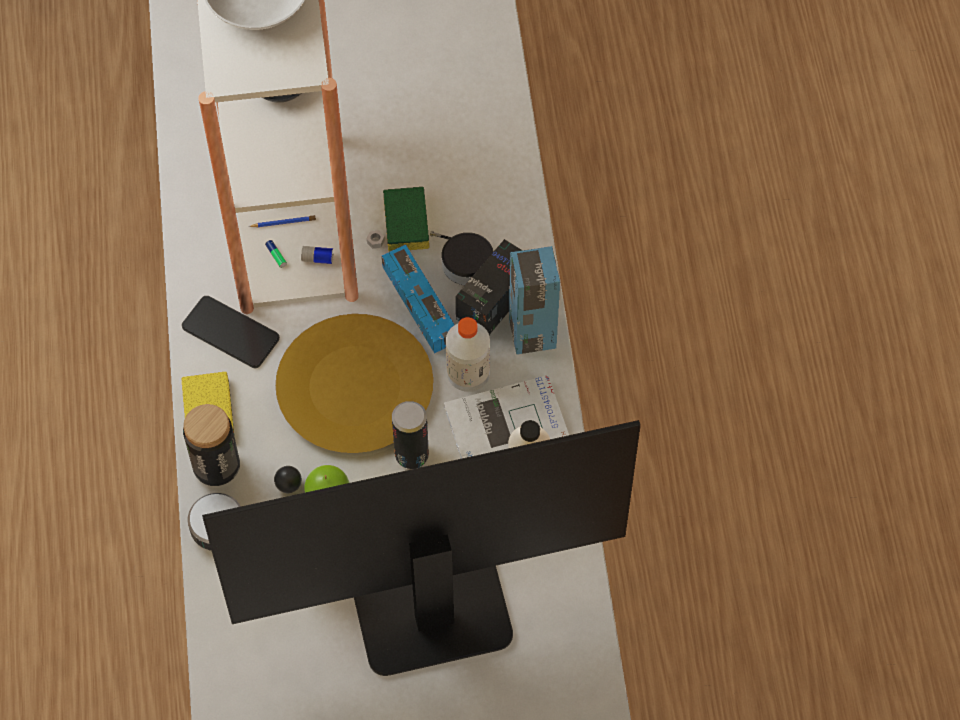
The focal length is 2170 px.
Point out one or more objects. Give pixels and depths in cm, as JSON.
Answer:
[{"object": "book", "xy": [503, 415], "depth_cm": 340.4}, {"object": "can", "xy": [410, 434], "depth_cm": 326.7}]

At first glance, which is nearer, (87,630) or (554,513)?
(554,513)

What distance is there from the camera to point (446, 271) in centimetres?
352.5

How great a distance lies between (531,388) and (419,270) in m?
0.272

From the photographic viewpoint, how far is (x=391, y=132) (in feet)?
12.074

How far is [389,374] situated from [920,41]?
169.5 cm

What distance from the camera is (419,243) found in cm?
355.0

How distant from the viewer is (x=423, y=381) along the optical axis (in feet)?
11.270

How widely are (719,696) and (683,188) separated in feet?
3.542

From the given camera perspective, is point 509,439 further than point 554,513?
Yes

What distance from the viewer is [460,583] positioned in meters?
3.273

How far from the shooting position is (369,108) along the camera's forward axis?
12.152 feet

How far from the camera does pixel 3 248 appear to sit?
14.208 feet

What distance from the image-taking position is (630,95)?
450.5 cm

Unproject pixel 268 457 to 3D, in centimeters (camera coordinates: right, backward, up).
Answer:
(-33.0, -338.7, -15.2)

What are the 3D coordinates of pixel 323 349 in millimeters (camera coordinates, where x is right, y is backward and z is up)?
(-250, -3470, 17)

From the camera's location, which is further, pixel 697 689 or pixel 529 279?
pixel 697 689

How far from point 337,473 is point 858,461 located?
48.11 inches
